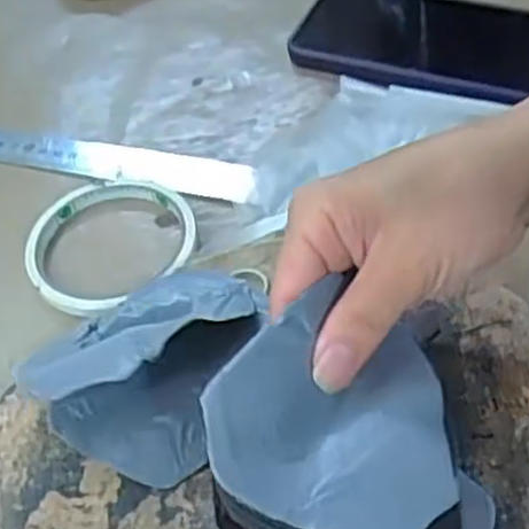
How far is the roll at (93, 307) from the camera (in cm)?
43.1
